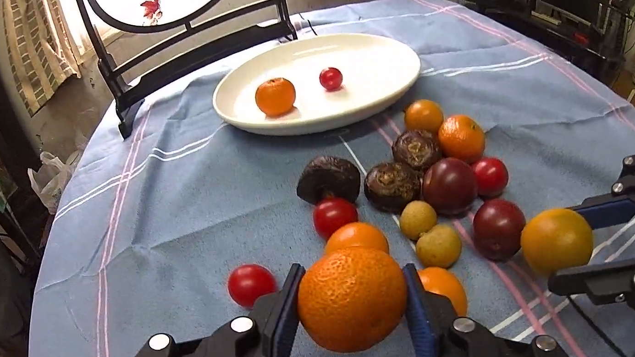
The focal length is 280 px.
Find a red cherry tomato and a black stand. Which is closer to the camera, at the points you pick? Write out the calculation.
Red cherry tomato: pixel (331, 214), depth ≈ 18.3 cm
Black stand: pixel (127, 98), depth ≈ 37.4 cm
Compare the depths: 18.3 < 37.4
Answer: red cherry tomato
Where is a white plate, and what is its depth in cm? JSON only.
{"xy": [379, 67], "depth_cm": 34.6}
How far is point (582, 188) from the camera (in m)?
0.194
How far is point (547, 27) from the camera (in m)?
0.746
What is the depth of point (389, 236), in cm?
19.5
